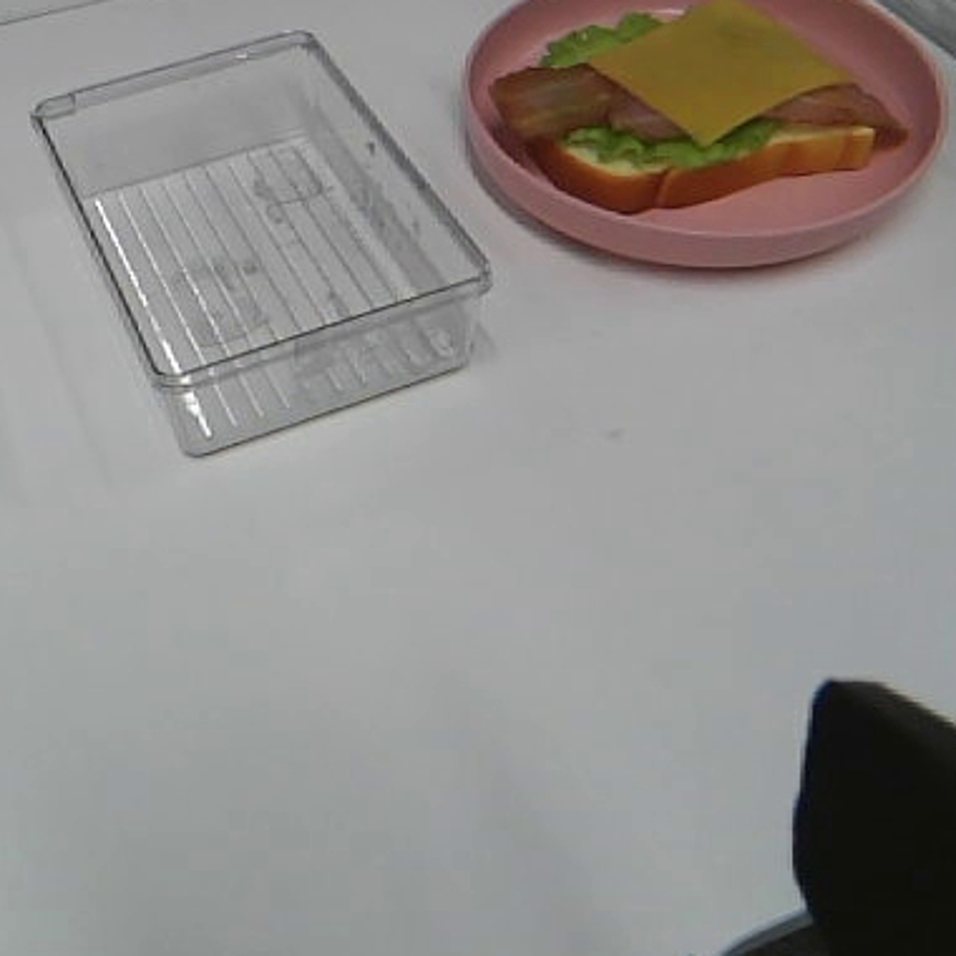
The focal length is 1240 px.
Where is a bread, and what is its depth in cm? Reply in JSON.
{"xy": [798, 149], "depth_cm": 54.2}
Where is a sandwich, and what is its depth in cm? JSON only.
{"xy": [647, 111], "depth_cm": 54.4}
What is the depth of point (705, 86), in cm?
54.8
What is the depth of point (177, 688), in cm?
40.7
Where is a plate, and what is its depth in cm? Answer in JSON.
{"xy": [793, 217], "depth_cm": 53.8}
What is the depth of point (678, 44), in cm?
56.9
